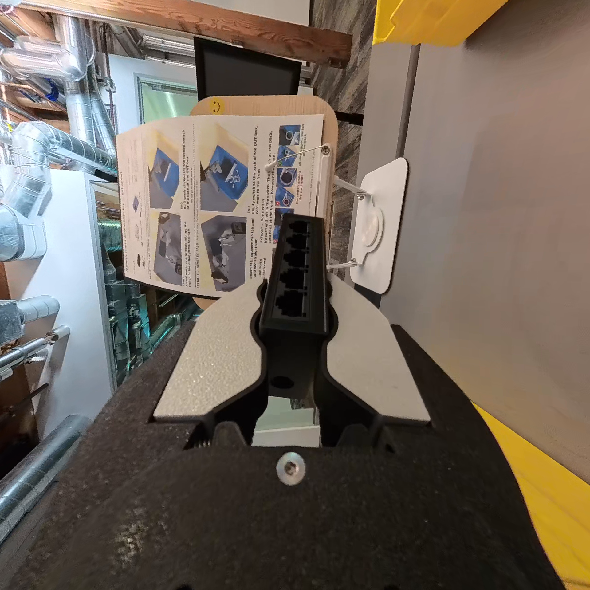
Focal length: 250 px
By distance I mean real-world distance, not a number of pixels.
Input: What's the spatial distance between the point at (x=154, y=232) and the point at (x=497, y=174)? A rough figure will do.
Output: 51cm
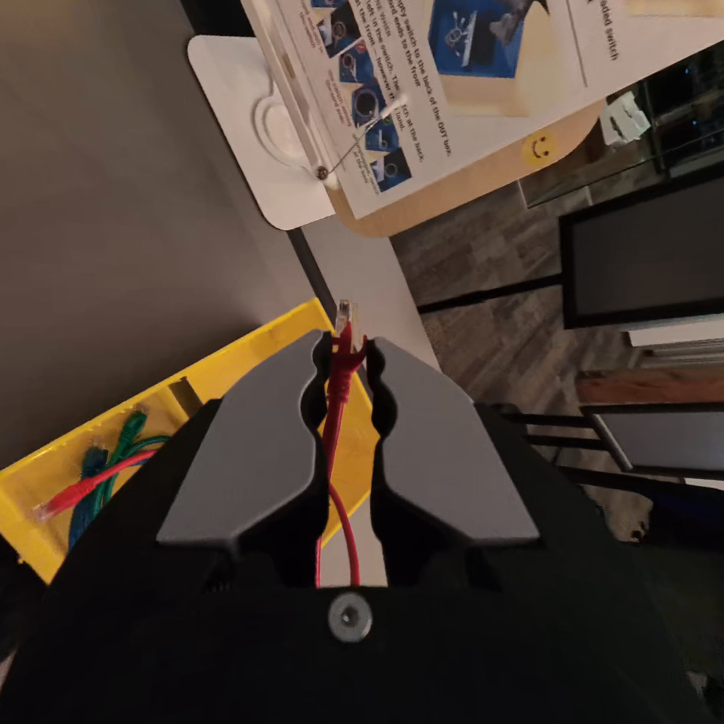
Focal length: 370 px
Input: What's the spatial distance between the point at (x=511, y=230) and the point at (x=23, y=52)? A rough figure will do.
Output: 249cm
